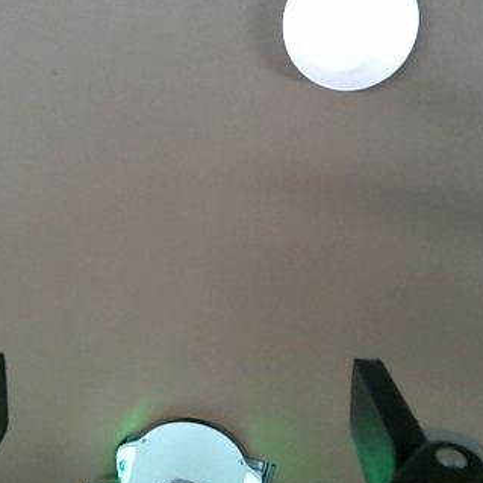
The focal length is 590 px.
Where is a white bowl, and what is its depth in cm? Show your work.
Position in the image: (352, 15)
Opposite edges: (283, 21), (418, 21)
Size in pixels = 418 - 283 = 135 px
True size ≈ 12.2 cm
Distance from the camera = focal length * true size / size in pixels = 590 * 12.2 / 135 = 53.3 cm
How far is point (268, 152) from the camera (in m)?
0.615
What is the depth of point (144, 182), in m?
0.640
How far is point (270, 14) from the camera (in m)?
0.572
